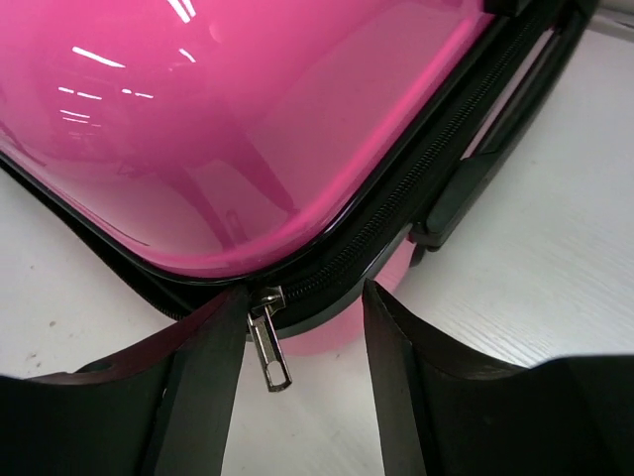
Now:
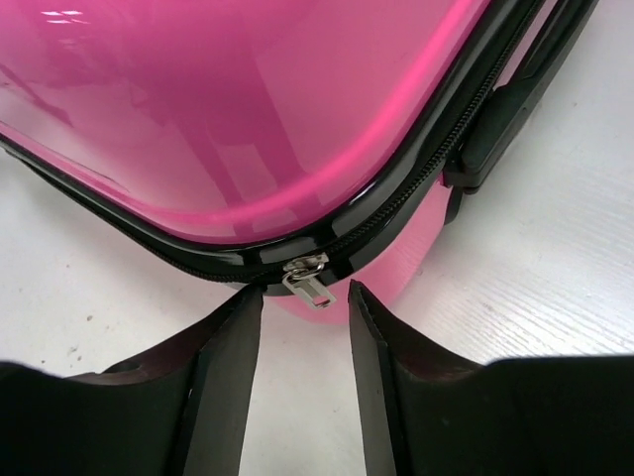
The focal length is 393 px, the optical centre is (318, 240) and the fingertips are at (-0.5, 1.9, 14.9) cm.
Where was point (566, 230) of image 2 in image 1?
[516, 280]
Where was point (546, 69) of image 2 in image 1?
[507, 146]
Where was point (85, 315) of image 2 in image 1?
[48, 321]
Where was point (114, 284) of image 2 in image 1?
[81, 290]
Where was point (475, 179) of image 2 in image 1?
[438, 241]
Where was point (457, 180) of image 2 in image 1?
[420, 239]
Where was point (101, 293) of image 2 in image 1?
[66, 298]
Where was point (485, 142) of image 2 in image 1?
[449, 210]
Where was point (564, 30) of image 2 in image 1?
[524, 111]
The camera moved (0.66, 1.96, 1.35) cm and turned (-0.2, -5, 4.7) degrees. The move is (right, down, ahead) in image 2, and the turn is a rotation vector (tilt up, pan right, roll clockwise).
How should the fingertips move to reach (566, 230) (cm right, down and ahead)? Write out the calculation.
In image 1: (516, 280)
Lens distortion: small
Corrected for the turn = (516, 280) rotated by (0.2, 5, -4.7) degrees = (564, 262)
Parallax in y = 262 - 230 = 32 px
Pixels from centre = 262 - 240 = 22 px
Depth = (focal length * move down - pixels from centre * move ahead) / parallax = (393 * 1.96 - 22 * 1.35) / 32 = (770.28 - 29.7) / 32 = 740.58 / 32 = 23.1 cm
Right of the camera = (x - centre x) * depth / focal length = (566 - 318) * 23.1 / 393 = 14.6 cm
Down from the camera = (y - centre y) * depth / focal length = (230 - 240) * 23.1 / 393 = -0.6 cm
Offset = (right, down, depth) - fingertips = (14.6, -0.6, 23.1) - (-0.5, 1.9, 14.9) = (15.1, -2.5, 8.2) cm
Would closing now pinch that exact spot? no
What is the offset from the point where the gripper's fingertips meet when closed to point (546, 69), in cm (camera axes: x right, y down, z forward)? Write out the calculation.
In image 1: (507, 146)
Lens distortion: small
Corrected for the turn = (507, 146) rotated by (0.2, 5, -4.7) degrees = (542, 123)
Parallax in y = 123 - 69 = 54 px
Pixels from centre = 123 - 240 = -117 px
Depth = (focal length * move down - pixels from centre * move ahead) / parallax = (393 * 1.96 - (-117) * 1.35) / 54 = (770.28 - (-157.95)) / 54 = 928.23 / 54 = 17.2 cm
Right of the camera ~ 10.1 cm
Down from the camera ~ -7.6 cm
Offset = (right, down, depth) - fingertips = (10.1, -7.6, 17.2) - (-0.5, 1.9, 14.9) = (10.6, -9.5, 2.3) cm
Would closing now pinch that exact spot? no
